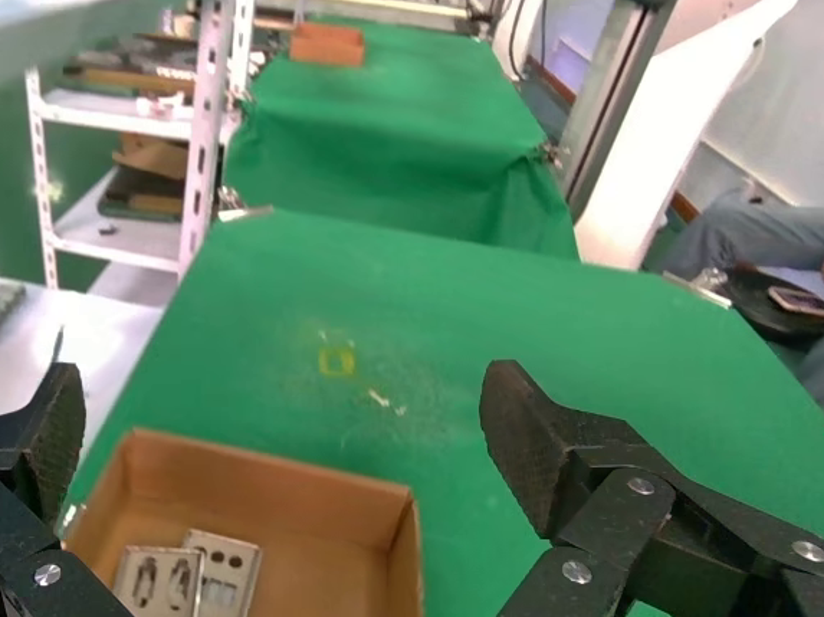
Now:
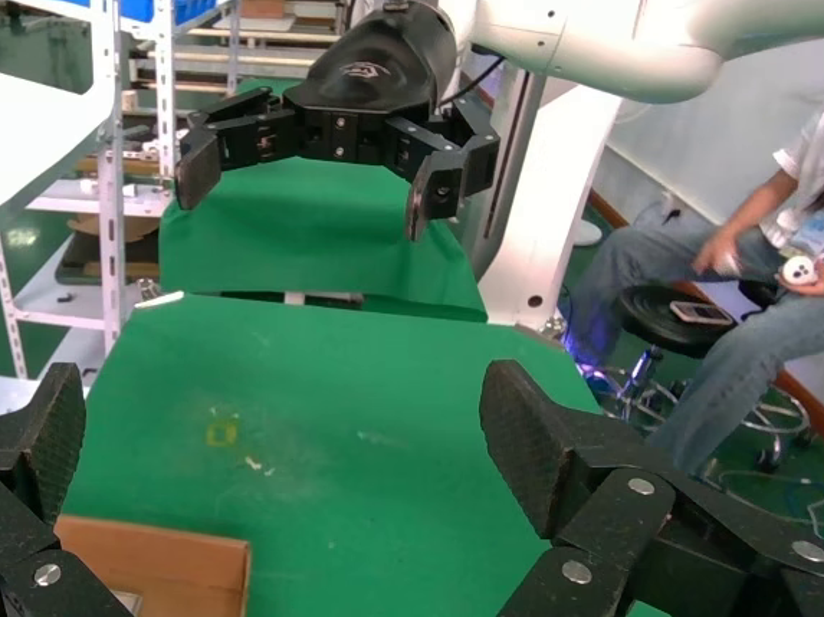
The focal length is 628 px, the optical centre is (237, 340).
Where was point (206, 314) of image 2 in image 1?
[301, 232]
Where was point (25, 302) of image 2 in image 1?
[64, 231]
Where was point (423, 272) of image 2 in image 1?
[516, 223]
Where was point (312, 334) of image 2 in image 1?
[430, 264]
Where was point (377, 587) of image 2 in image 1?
hidden
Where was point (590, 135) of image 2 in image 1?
[705, 92]
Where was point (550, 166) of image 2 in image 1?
[653, 125]
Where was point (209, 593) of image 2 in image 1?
[347, 551]
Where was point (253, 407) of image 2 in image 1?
[372, 335]
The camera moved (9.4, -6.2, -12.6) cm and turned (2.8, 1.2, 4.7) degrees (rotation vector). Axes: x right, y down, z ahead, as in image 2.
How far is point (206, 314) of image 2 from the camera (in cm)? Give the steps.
Same point in image 1: (301, 232)
Lens distortion: small
Without the rotation = (301, 232) rotated by (-2.8, -1.2, -4.7) degrees = (280, 259)
Disparity in x = 280 - 206 = 74 px
Pixels from centre = 280 - 237 = 43 px
Depth = (focal length * move right - pixels from centre * move ahead) / disparity = (628 * 9.4 - 43 * (-12.6)) / 74 = (5903.2 - (-541.8)) / 74 = 6445 / 74 = 87.1 cm
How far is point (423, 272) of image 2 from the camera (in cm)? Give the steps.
Same point in image 1: (516, 223)
Lens distortion: small
Without the rotation = (516, 223) rotated by (-2.8, -1.2, -4.7) degrees = (489, 234)
Disparity in x = 489 - 423 = 66 px
Pixels from centre = 489 - 237 = 252 px
Depth = (focal length * move right - pixels from centre * move ahead) / disparity = (628 * 9.4 - 252 * (-12.6)) / 66 = (5903.2 - (-3175.2)) / 66 = 9078.4 / 66 = 137.6 cm
